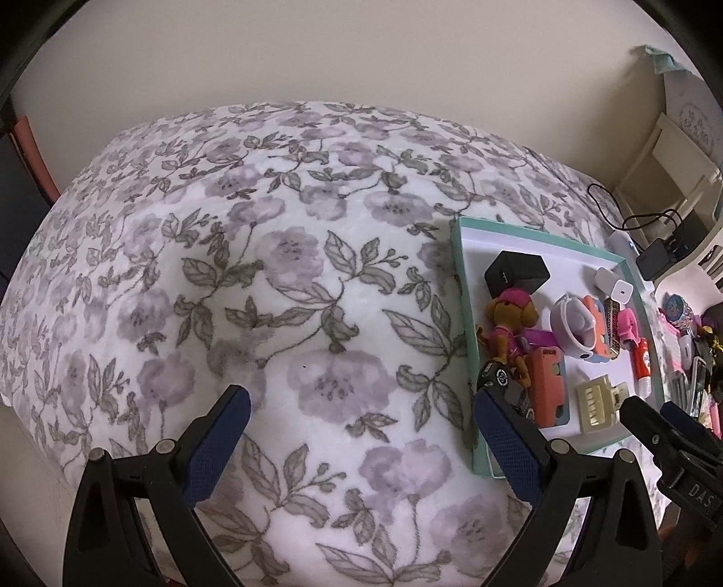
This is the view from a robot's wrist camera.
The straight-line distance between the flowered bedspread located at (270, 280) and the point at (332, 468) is 7 in.
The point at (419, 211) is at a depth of 11 in.
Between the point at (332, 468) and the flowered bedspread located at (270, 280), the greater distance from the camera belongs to the flowered bedspread located at (270, 280).
